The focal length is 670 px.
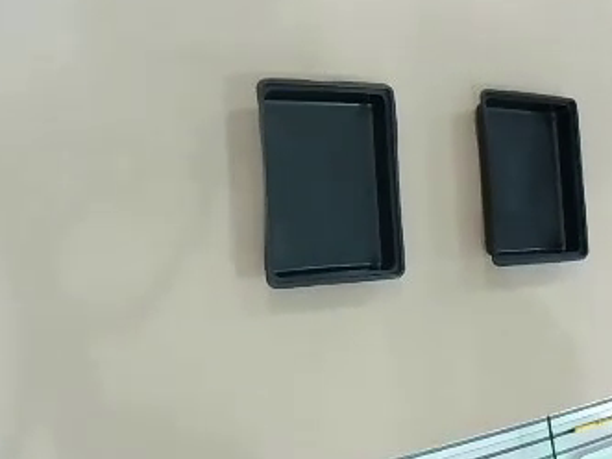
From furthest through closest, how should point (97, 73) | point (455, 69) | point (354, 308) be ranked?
point (455, 69)
point (354, 308)
point (97, 73)

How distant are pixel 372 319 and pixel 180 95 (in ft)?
0.941

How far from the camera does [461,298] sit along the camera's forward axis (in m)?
0.694

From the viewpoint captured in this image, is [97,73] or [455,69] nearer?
[97,73]

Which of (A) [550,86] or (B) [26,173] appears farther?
(A) [550,86]

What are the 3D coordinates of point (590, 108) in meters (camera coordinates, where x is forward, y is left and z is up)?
(0.769, -0.348, 0.158)

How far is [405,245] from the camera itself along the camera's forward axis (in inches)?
26.52

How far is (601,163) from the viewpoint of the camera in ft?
2.534

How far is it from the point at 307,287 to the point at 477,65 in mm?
315

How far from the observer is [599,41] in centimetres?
78.1

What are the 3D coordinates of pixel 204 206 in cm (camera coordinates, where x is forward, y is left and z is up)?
(60.7, 9.3, 2.2)

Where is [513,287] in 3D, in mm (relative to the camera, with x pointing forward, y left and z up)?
(718, -231, -63)

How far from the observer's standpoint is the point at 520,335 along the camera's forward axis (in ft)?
2.355

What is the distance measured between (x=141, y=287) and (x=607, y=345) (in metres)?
0.560

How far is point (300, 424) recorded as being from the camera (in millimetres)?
627

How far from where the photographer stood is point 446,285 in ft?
2.261

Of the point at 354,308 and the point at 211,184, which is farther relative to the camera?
the point at 354,308

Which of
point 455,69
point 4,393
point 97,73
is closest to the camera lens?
point 4,393

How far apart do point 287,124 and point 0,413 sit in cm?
37.5

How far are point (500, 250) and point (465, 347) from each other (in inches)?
4.45

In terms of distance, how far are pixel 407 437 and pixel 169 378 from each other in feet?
0.843

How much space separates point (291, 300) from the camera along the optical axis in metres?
0.631

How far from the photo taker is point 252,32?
0.630 meters
